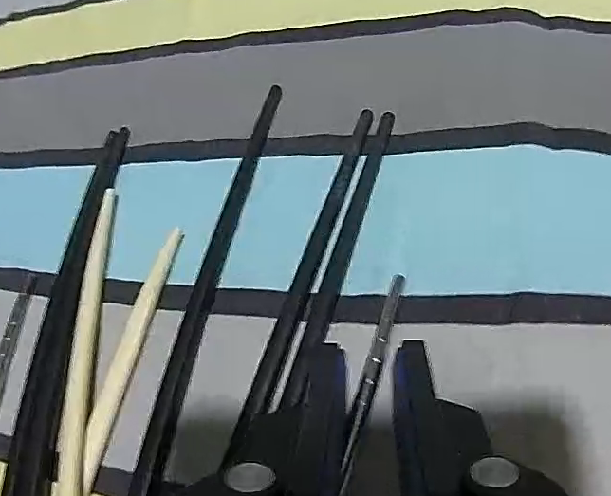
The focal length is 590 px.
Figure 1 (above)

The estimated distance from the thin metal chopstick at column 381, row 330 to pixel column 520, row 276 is thirty-five millimetres.
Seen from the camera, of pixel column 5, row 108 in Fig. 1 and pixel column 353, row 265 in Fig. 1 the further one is pixel column 5, row 108 in Fig. 1.
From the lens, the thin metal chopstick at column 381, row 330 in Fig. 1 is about one hundred thirty-four millimetres away.
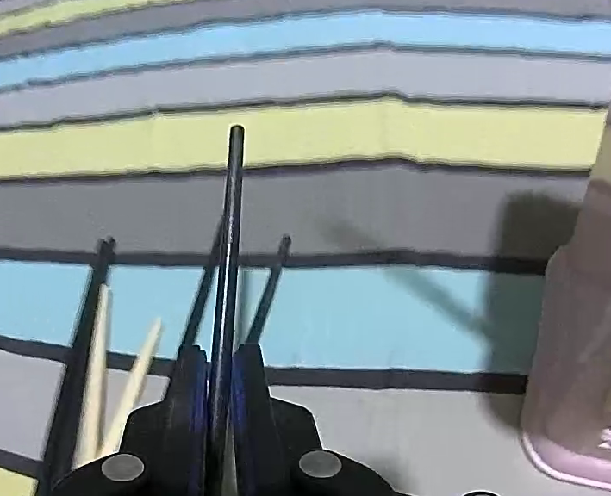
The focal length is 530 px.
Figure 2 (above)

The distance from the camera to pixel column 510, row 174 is two hundred thirty-seven millimetres.
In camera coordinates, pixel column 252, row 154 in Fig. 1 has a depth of one hundred seventy-five millimetres.
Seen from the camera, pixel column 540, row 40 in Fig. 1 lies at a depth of one hundred seventy-one millimetres.
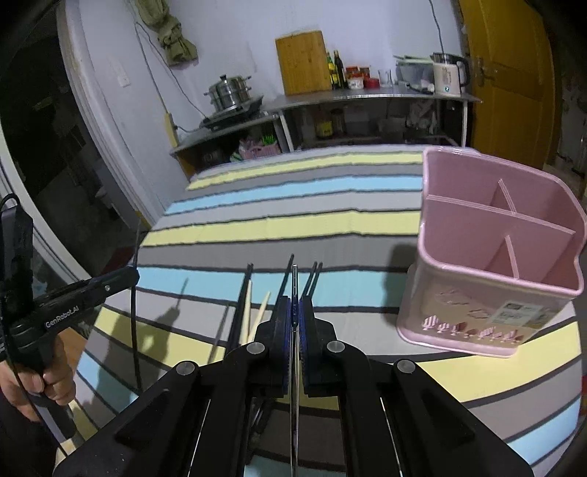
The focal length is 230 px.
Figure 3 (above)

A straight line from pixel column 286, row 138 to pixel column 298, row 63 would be five hundred eighty-six millimetres long.
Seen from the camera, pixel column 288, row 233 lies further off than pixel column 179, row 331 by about seventy-two millimetres.
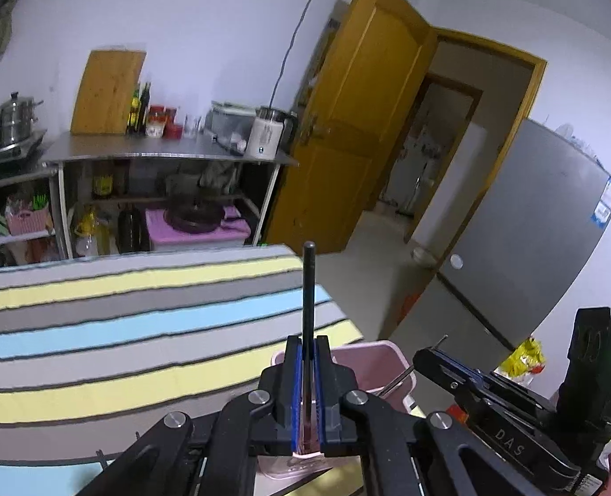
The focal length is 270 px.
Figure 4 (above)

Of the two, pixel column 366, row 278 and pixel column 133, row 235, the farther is pixel column 366, row 278.
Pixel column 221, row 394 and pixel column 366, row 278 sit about one thousand eight hundred fifty-two millimetres from each other.
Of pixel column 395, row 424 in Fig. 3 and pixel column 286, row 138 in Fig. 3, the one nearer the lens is pixel column 395, row 424 in Fig. 3.
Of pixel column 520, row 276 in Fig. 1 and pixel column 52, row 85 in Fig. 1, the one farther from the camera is pixel column 52, row 85 in Fig. 1.
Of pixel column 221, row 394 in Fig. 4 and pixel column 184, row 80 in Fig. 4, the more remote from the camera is pixel column 184, row 80 in Fig. 4.
